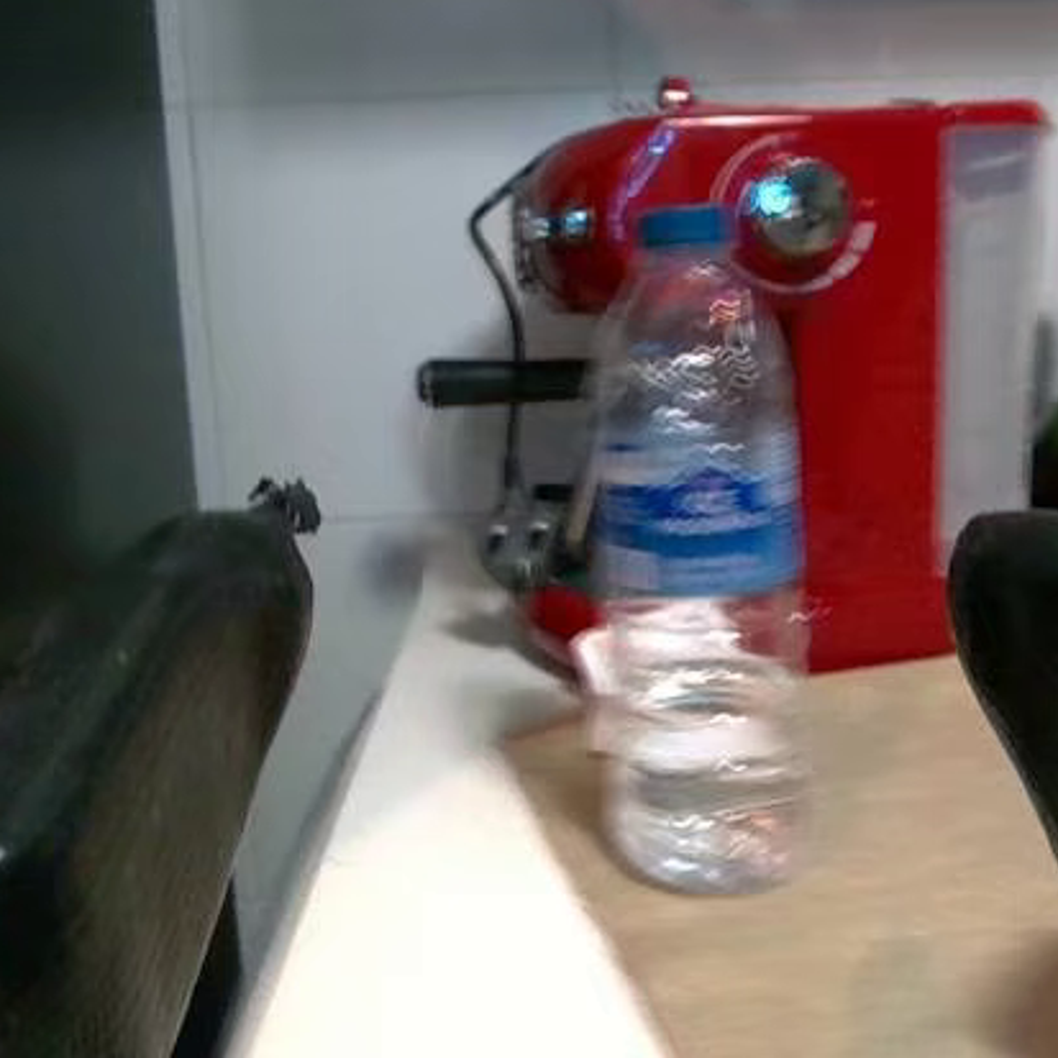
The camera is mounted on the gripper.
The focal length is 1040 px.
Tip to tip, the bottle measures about 20.7cm.
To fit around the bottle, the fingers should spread 6.2cm.
